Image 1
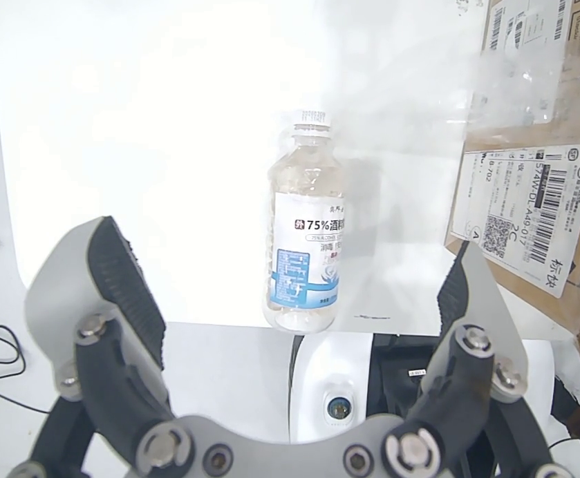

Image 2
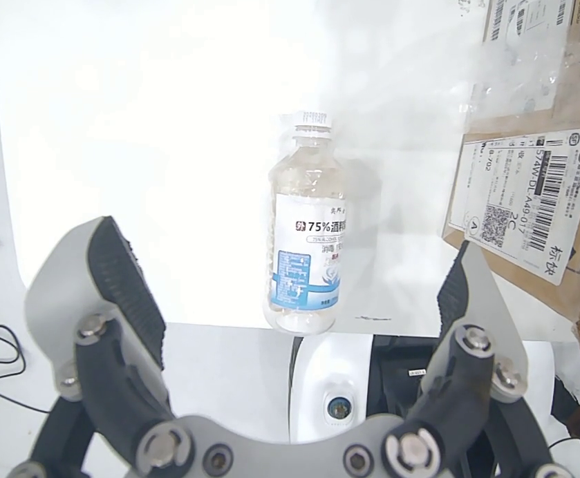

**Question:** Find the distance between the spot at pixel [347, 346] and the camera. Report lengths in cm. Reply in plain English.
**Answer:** That's 37.0 cm.

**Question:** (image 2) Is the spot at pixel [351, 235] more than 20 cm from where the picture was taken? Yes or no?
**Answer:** yes

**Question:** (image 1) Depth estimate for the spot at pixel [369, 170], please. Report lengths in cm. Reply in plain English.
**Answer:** Roughly 29.9 cm from the viewpoint.

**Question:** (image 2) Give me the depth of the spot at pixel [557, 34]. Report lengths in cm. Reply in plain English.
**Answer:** About 18.0 cm.

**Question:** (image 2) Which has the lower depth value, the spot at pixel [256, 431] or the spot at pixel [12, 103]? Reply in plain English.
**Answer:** The spot at pixel [12, 103] sits closer.

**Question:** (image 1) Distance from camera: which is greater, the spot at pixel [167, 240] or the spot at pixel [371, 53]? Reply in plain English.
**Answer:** The spot at pixel [167, 240] is farther.

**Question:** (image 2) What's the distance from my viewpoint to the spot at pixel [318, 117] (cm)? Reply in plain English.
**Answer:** Somewhere near 24.7 cm.

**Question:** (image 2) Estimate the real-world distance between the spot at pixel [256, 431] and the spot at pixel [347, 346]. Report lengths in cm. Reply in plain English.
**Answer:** Somewhere around 89.7 cm.

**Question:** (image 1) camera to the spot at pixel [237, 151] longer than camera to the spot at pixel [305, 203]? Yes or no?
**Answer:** yes

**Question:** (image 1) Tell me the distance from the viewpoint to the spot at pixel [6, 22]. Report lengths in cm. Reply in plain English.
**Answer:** Depth: 26.2 cm.

